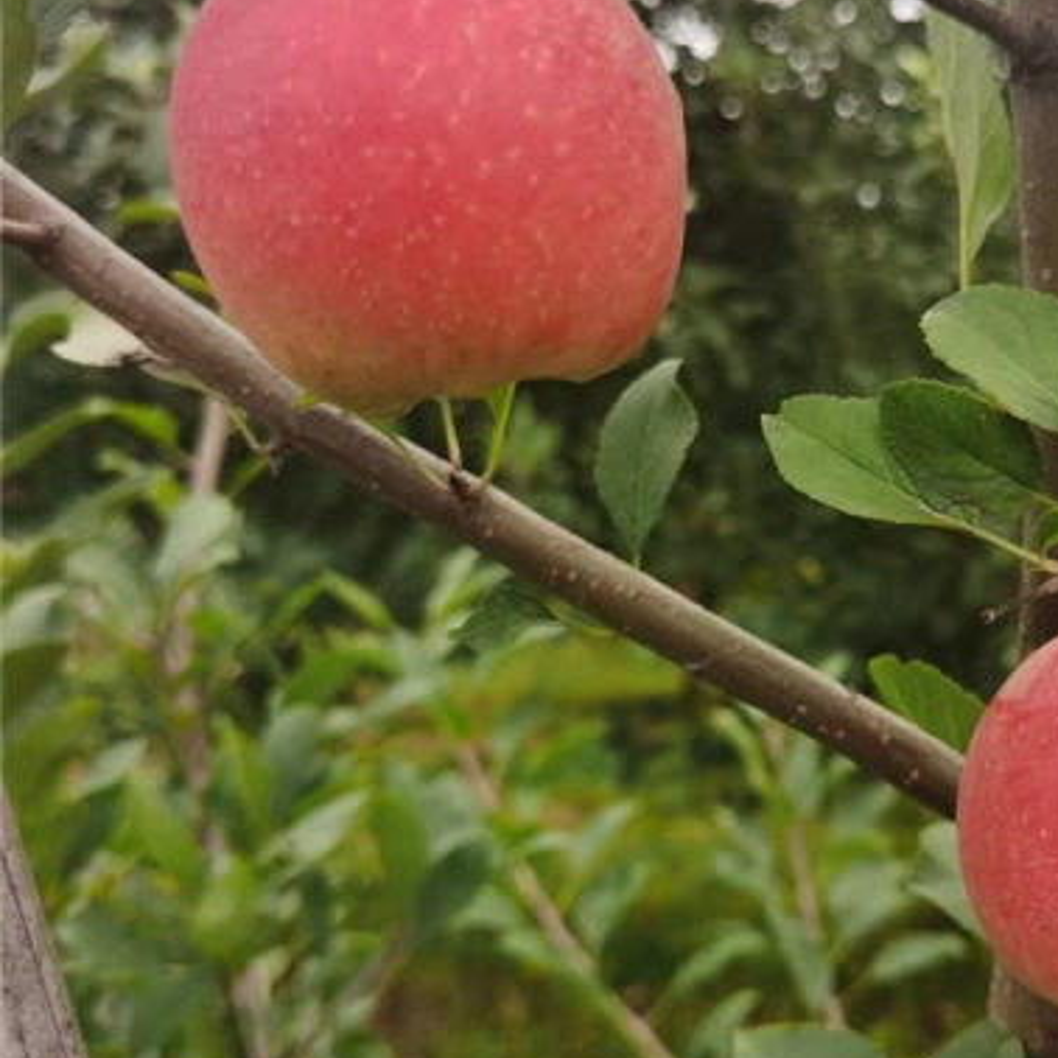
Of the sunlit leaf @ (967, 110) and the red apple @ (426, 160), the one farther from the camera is the sunlit leaf.
